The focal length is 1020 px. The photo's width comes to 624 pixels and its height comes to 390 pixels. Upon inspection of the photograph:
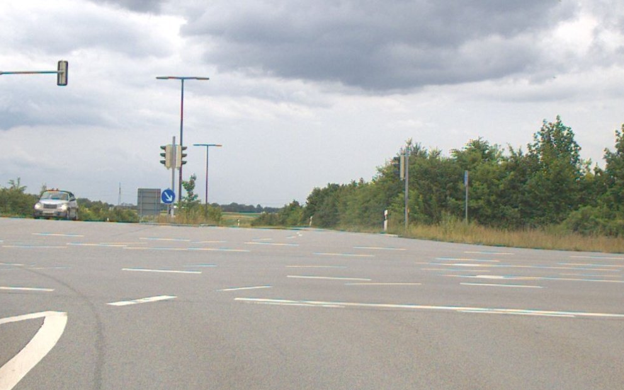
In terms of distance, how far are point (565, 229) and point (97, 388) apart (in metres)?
34.5

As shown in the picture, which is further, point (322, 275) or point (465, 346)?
point (322, 275)

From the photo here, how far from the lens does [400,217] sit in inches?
1937

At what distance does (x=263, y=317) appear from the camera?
12.2 metres

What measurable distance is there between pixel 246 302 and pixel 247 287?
1.89 meters

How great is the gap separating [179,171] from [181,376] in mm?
40649

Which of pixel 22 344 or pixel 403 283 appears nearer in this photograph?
pixel 22 344

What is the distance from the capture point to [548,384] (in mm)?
8580

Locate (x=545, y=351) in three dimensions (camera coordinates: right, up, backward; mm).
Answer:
(2328, -1496, -10328)

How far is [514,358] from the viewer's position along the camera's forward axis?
986 centimetres

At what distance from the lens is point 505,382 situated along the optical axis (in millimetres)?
8600

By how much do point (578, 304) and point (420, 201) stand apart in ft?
111

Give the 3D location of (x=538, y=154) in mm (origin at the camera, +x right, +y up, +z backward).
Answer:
(10442, 1817, -47749)

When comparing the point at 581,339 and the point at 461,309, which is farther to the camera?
the point at 461,309

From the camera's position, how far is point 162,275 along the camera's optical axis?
671 inches

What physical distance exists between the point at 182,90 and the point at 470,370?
41.0 metres

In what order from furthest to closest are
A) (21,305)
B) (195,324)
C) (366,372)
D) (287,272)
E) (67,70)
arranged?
(67,70), (287,272), (21,305), (195,324), (366,372)

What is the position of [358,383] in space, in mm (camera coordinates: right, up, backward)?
(377, -1467, -8344)

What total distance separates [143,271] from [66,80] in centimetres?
2802

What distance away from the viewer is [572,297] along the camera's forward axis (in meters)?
16.0

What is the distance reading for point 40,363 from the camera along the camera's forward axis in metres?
8.62

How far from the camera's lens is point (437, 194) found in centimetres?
4889

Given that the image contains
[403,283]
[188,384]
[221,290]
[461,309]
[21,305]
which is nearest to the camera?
[188,384]
